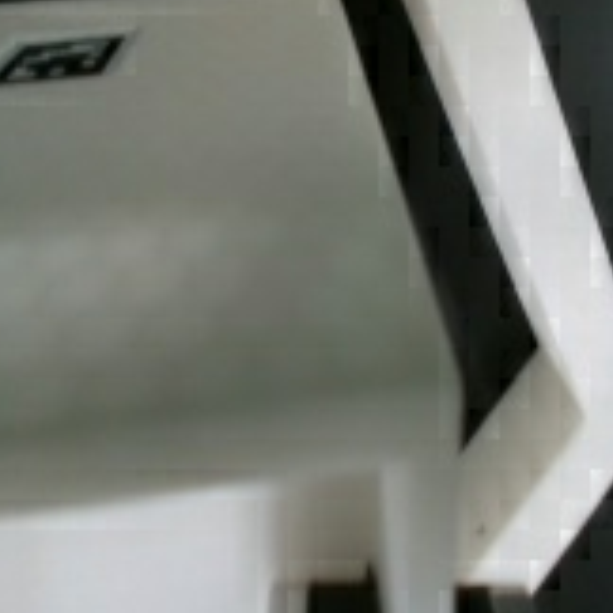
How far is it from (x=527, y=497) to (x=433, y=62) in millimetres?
83

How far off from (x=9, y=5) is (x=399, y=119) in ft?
0.34

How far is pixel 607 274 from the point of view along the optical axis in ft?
0.56

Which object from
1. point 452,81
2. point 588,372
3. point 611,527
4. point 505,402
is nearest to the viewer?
point 452,81

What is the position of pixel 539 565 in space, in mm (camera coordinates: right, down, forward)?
(77, 48, 192)

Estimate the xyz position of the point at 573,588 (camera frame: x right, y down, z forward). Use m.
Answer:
(0.108, 0.064, 0.235)

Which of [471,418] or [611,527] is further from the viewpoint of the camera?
[611,527]

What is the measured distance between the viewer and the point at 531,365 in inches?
8.11

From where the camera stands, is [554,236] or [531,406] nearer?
[554,236]

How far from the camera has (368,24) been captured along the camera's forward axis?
17.2cm

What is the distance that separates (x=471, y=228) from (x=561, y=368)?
38 millimetres

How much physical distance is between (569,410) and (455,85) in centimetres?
7.9

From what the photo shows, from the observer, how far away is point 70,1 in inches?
6.15

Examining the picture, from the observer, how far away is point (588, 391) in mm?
180

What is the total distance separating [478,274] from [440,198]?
2.1cm

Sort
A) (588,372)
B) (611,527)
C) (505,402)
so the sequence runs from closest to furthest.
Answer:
(588,372), (505,402), (611,527)

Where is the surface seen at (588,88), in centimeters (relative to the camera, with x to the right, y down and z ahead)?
(9.0, -3.9, 18.6)

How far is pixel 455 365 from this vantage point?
7.97 inches

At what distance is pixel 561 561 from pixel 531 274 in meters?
0.10

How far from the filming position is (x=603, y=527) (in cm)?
23.1

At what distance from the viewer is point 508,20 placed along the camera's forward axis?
0.484 ft

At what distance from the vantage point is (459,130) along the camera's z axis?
16.9 cm
